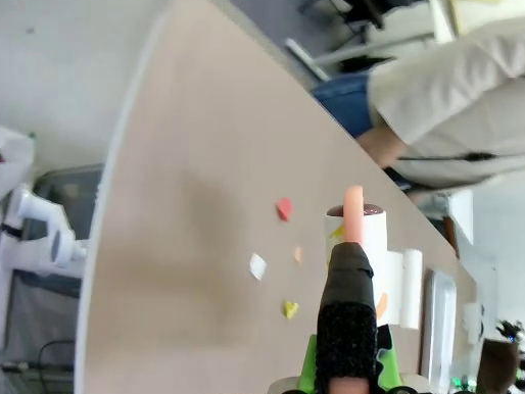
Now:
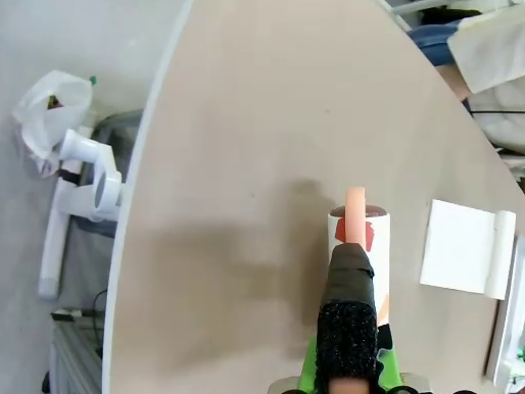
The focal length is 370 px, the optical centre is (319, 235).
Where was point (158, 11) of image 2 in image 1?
[95, 68]
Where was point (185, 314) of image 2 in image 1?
[140, 346]
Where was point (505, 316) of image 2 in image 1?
[429, 347]
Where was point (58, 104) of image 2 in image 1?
[1, 160]
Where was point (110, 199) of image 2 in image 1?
[65, 255]
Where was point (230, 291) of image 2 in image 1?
[174, 327]
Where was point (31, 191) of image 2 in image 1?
out of view
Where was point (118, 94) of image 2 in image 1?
[57, 150]
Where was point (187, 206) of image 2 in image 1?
[139, 259]
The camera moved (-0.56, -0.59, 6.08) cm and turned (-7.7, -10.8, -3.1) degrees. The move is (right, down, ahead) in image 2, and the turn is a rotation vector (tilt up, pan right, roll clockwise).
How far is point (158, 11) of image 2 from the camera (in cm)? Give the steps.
In image 1: (95, 68)
Lens distortion: too large to triangulate
Estimated depth ≈ 92.8 cm
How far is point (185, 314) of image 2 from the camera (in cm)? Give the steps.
In image 1: (140, 346)
Lens distortion: too large to triangulate
Estimated depth ≈ 20.4 cm
